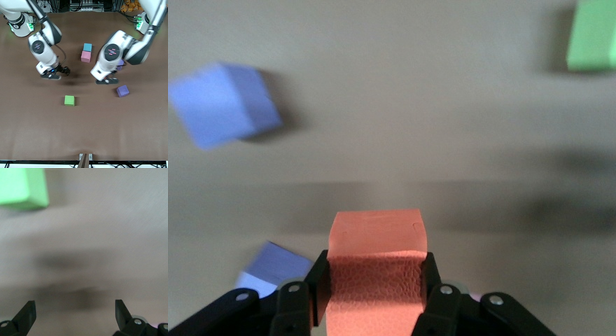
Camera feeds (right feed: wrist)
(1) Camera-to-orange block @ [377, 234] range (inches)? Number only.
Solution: 5.9
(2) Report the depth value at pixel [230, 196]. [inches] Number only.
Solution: 12.9
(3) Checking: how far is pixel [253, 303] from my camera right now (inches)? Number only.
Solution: 4.1
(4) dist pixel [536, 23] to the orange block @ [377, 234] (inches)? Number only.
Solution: 10.1
